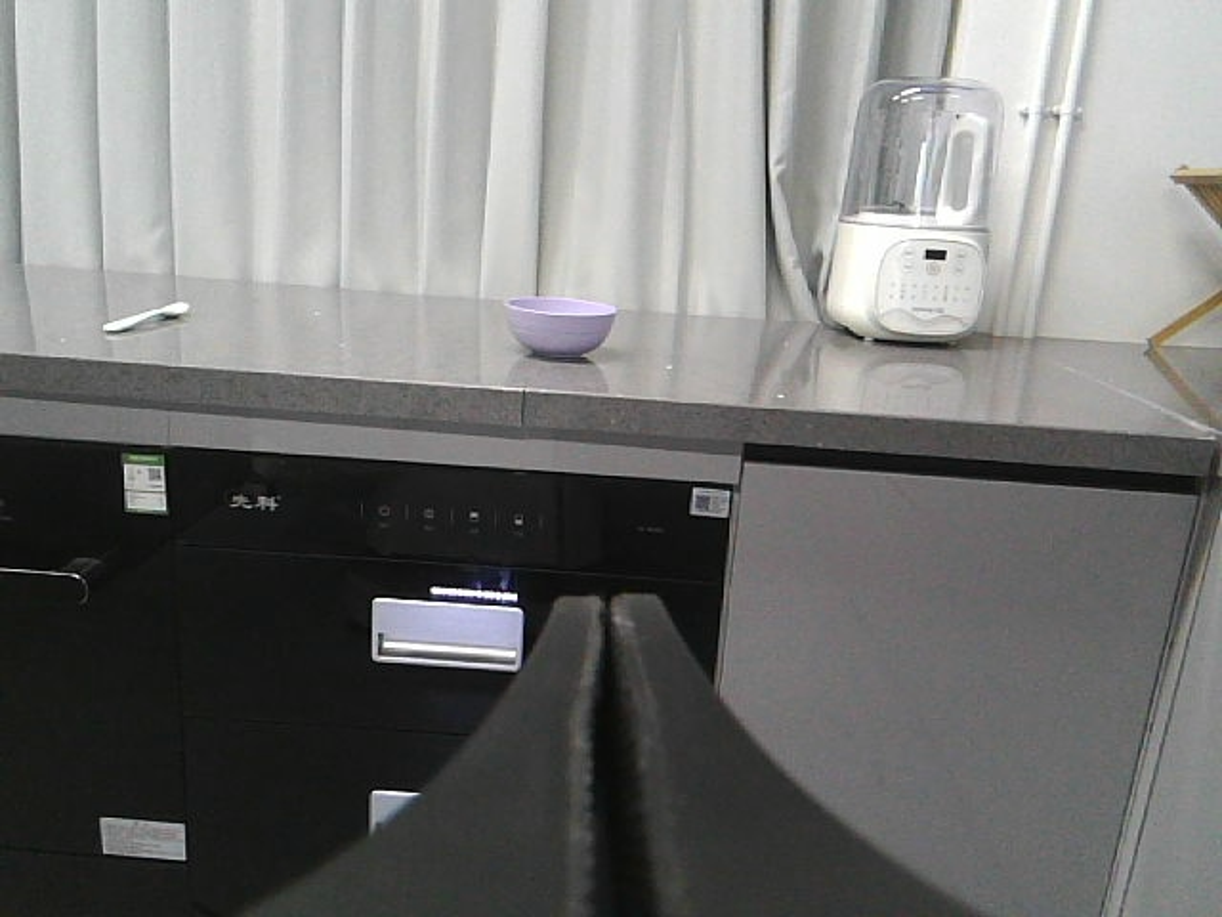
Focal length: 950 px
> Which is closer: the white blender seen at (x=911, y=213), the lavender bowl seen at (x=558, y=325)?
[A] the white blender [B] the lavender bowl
B
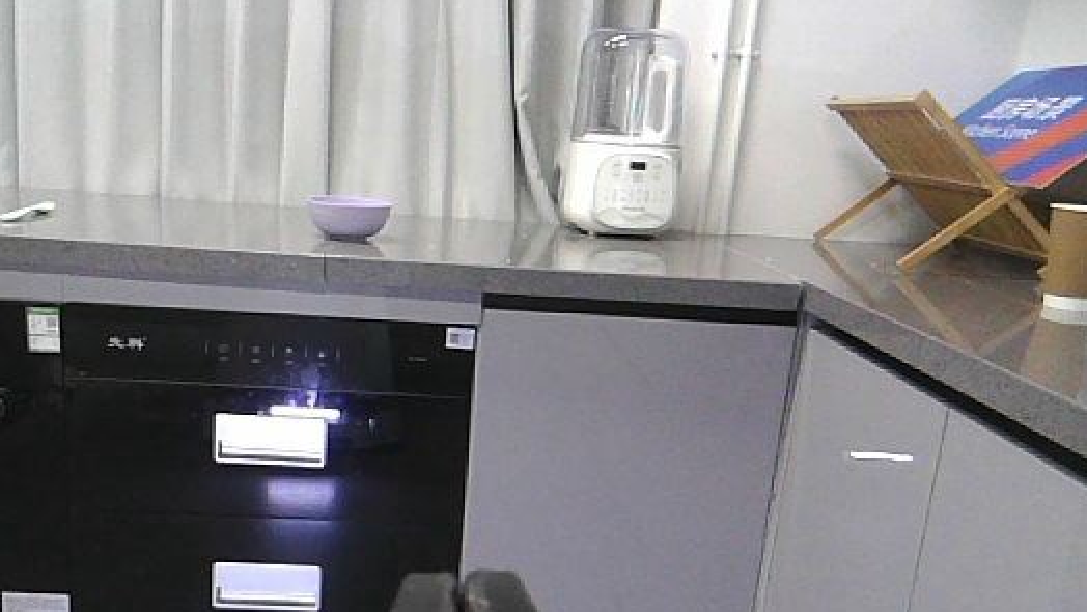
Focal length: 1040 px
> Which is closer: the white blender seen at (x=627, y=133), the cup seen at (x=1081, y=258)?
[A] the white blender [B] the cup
B
